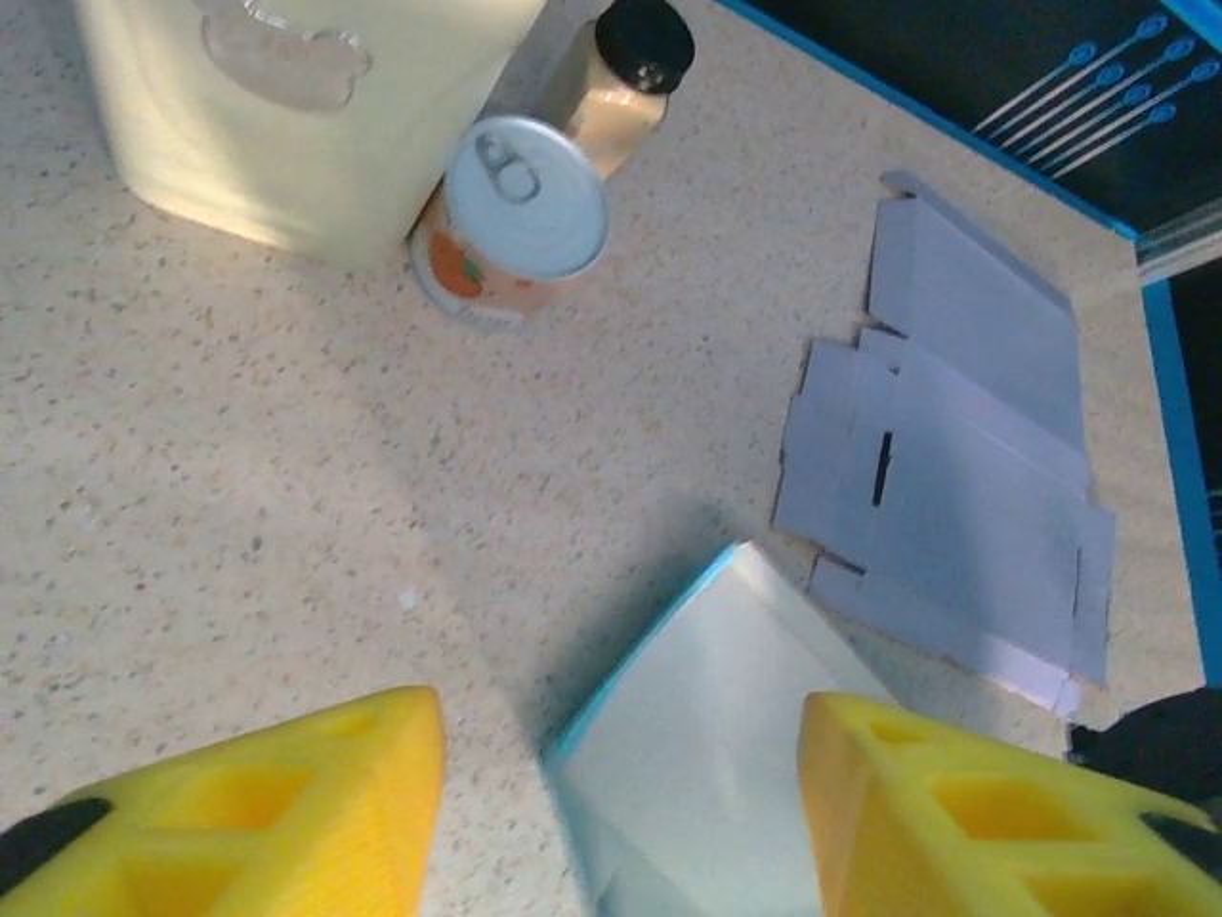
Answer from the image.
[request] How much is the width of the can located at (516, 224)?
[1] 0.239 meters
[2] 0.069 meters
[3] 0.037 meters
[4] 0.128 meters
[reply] [2] 0.069 meters
